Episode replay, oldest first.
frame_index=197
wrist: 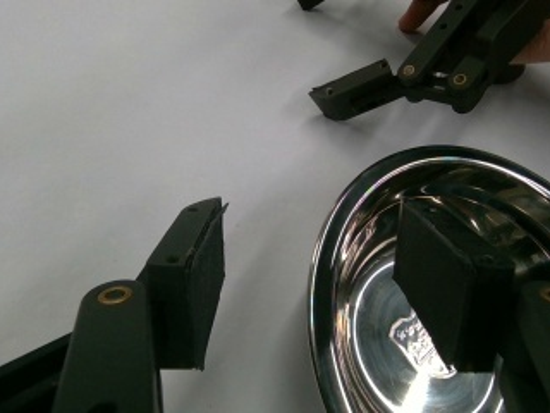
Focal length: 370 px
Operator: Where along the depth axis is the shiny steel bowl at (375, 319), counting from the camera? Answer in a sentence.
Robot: The scene depth at the shiny steel bowl at (375, 319) is 14.4cm.
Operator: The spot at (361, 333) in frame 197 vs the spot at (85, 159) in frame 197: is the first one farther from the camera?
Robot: Nope.
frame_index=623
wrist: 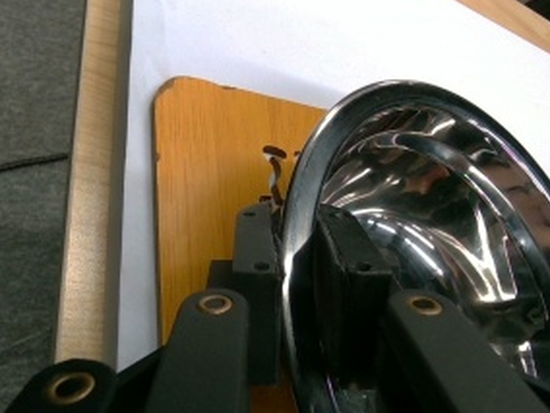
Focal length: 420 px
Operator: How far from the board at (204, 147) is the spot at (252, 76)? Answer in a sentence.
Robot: The real-world distance between the spot at (252, 76) and the board at (204, 147) is approximately 4.6cm.
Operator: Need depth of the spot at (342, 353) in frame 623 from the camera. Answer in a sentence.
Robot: Along the camera's viewing axis, the spot at (342, 353) in frame 623 is 8.1cm out.
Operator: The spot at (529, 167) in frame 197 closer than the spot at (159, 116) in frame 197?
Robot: Nope.
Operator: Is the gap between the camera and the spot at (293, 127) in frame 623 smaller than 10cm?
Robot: Nope.
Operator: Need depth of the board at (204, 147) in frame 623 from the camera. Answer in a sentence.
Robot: Looking through the camera, the board at (204, 147) in frame 623 is about 13.8cm away.
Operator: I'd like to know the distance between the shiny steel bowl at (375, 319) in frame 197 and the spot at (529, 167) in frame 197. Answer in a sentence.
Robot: The estimated distance from the spot at (529, 167) in frame 197 to the shiny steel bowl at (375, 319) in frame 197 is 15.0cm.
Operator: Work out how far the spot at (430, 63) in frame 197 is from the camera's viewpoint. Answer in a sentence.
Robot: The picture puts the spot at (430, 63) in frame 197 at a depth of 15.9cm.
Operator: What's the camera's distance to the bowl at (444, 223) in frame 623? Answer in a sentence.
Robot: Measured from the camera, the bowl at (444, 223) in frame 623 is 17.8cm away.
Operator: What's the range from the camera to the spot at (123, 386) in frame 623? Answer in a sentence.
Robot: The camera is separated from the spot at (123, 386) in frame 623 by 5.9cm.
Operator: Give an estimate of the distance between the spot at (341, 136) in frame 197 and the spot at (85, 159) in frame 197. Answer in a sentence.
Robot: From the spot at (341, 136) in frame 197 to the spot at (85, 159) in frame 197 it is 12.3cm.
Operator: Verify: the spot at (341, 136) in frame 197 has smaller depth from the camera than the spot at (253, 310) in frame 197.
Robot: Nope.
